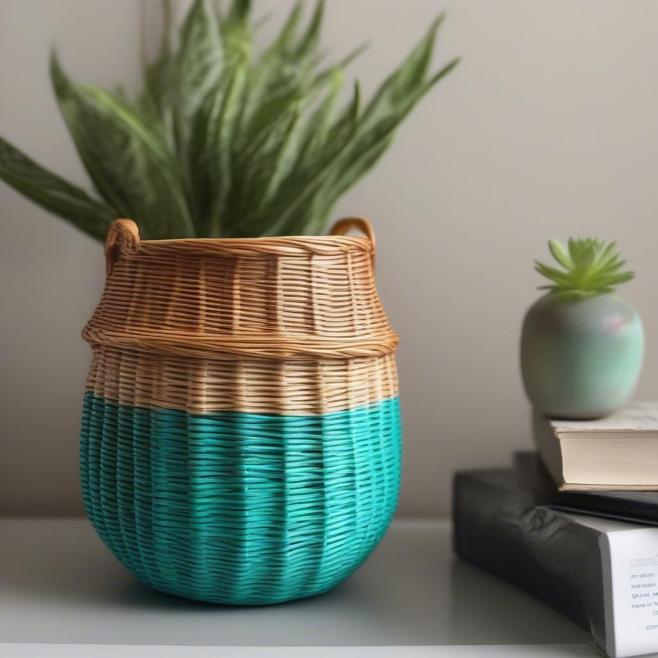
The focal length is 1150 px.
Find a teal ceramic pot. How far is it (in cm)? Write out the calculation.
Location: (580, 355)
Endpoints: (536, 407), (628, 302)
Size in the image = √((628 − 536)² + (407 − 302)²) = 140 px
Actual size ≈ 10.6 cm
Distance = focal length × actual size / size in the image = 1150 × 10.6 / 140 = 87.1 cm
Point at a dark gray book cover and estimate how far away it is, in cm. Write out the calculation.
Location: (529, 546)
Endpoints: (455, 480), (603, 612)
Size in the image = √((603 − 455)² + (612 − 480)²) = 198 px
Actual size ≈ 14.9 cm
Distance = focal length × actual size / size in the image = 1150 × 14.9 / 198 = 86.5 cm
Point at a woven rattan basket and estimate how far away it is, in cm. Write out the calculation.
Location: (241, 413)
Endpoints: (241, 240), (241, 603)
Size in the image = 603 − 240 = 363 px
Actual size ≈ 25.0 cm
Distance = focal length × actual size / size in the image = 1150 × 25.0 / 363 = 79.2 cm
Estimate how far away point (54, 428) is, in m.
1.102
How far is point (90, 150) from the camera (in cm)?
91.8
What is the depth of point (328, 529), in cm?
80.0
